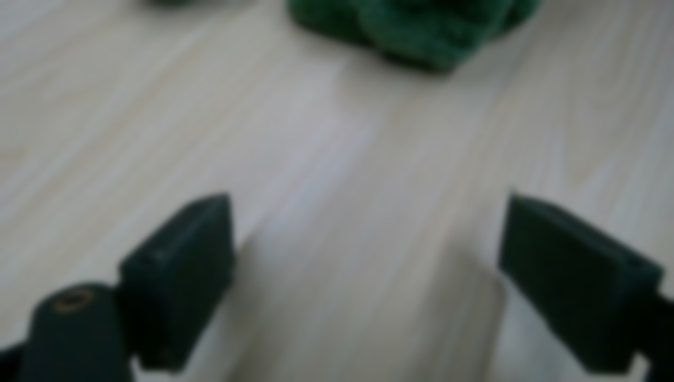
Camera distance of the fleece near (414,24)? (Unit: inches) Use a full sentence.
The fleece near (414,24) has a depth from the camera of 4.9 inches.

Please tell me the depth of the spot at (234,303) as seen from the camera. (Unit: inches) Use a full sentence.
The depth at the spot at (234,303) is 4.0 inches.

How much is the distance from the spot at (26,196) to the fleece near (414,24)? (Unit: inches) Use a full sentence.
The direct distance between the spot at (26,196) and the fleece near (414,24) works out to 5.7 inches.

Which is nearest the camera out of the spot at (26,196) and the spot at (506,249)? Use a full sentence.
Looking at the spot at (26,196) and the spot at (506,249), the camera sits closer to the spot at (506,249).

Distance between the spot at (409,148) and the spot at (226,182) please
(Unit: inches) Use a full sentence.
The distance from the spot at (409,148) to the spot at (226,182) is 2.6 inches.

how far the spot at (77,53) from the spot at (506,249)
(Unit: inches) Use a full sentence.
As the crow flies, the spot at (77,53) to the spot at (506,249) is 6.9 inches.

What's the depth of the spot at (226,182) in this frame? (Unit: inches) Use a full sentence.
From the viewpoint of this photo, the spot at (226,182) is 4.6 inches away.

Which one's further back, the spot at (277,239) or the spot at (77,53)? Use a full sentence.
Depth comparison of the spot at (277,239) and the spot at (77,53): the farther is the spot at (77,53).

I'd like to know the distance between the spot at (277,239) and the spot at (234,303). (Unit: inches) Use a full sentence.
As the crow flies, the spot at (277,239) to the spot at (234,303) is 0.9 inches.

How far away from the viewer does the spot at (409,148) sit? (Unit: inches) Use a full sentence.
The distance from the camera to the spot at (409,148) comes out to 4.9 inches.

